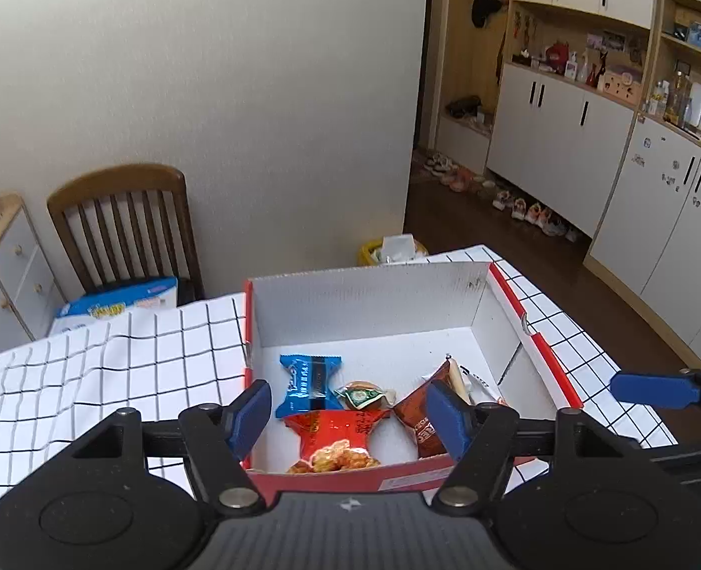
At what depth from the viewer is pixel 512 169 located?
7.302 feet

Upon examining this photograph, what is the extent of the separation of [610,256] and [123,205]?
220.4 centimetres

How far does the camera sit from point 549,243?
205.7 cm

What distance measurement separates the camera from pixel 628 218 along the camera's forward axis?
151.6 centimetres

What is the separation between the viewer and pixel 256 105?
93.3 cm

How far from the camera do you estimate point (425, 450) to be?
0.995ft

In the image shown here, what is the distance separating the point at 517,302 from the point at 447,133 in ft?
8.917

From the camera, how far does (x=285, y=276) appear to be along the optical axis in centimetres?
37.4

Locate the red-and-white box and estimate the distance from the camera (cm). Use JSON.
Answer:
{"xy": [369, 295], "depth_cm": 40.9}

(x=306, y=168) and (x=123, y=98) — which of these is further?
(x=306, y=168)

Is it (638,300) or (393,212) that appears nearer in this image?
(393,212)

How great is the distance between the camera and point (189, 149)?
0.924 m

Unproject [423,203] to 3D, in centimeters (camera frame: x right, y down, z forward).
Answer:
(47.1, -52.9, 235.5)

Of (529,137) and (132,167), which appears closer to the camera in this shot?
(132,167)

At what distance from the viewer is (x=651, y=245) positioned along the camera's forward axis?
1419mm

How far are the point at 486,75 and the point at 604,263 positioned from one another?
5.630 feet

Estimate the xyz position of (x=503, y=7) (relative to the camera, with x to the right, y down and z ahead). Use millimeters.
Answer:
(1126, -2063, 2033)

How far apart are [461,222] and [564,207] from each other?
0.651 meters
